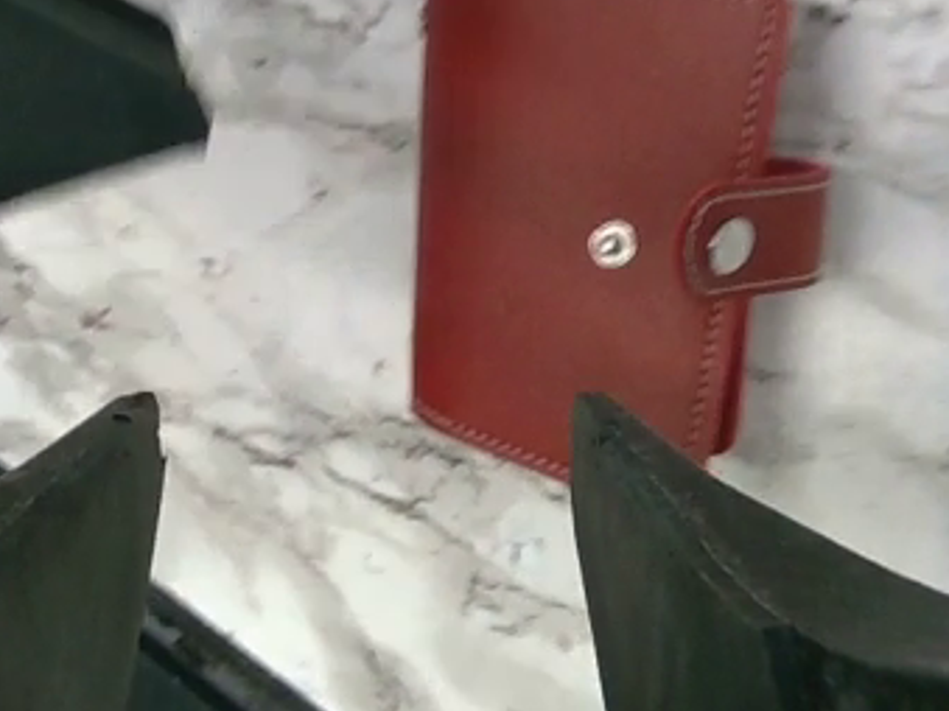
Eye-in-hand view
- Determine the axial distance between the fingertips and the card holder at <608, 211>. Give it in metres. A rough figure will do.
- It's 0.07 metres.
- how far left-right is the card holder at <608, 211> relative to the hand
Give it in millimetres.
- About 46 millimetres to the right, I think.
